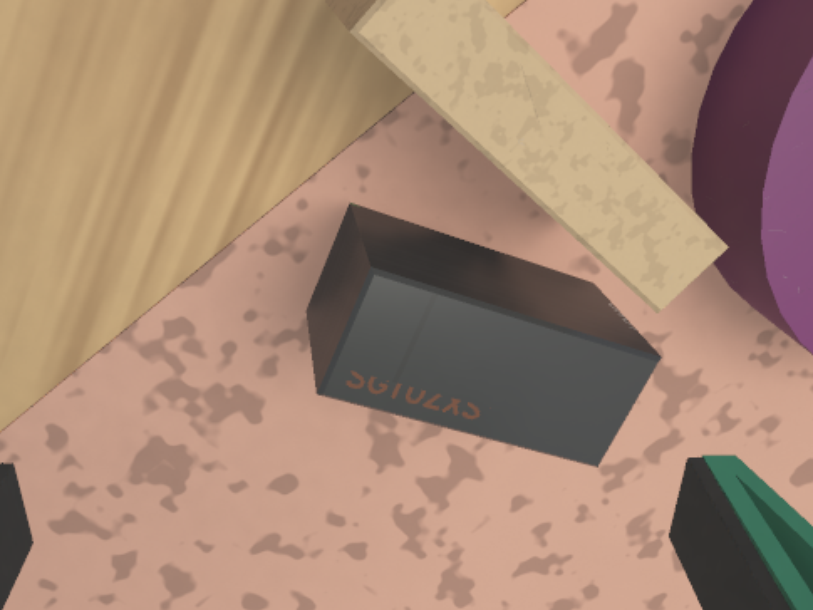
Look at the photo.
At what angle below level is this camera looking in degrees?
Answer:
61
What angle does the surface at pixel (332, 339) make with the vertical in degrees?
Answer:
2
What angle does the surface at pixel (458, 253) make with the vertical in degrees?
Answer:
0
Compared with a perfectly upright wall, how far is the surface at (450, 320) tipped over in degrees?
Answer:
90
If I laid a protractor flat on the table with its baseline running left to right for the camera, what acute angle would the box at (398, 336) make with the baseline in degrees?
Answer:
23
